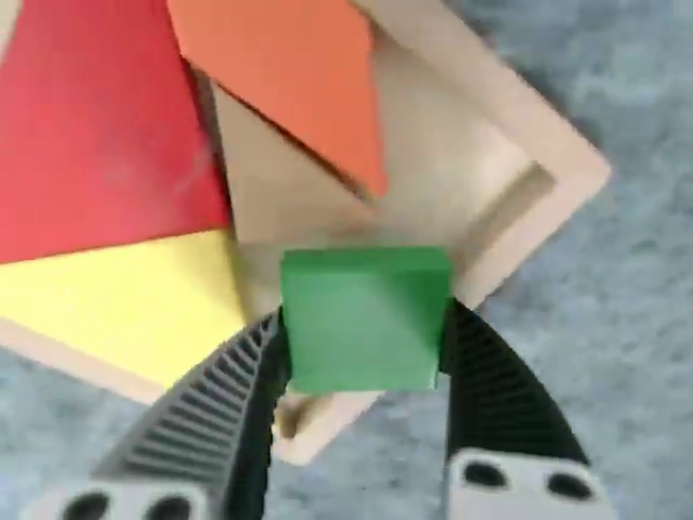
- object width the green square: 37 millimetres.
